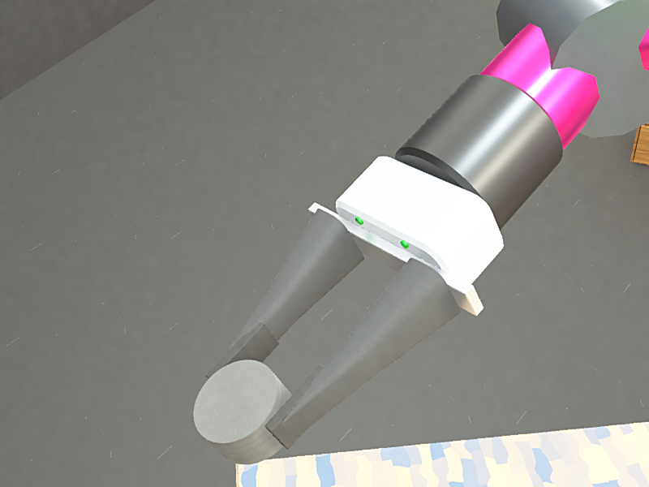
point-to-point distance the cylinder seen at (240, 411)–the point at (563, 93) - 231 millimeters.
the cylinder seen at (240, 411) distance to camera - 415 millimeters.
the point at (219, 456) depth value - 1713 millimeters.
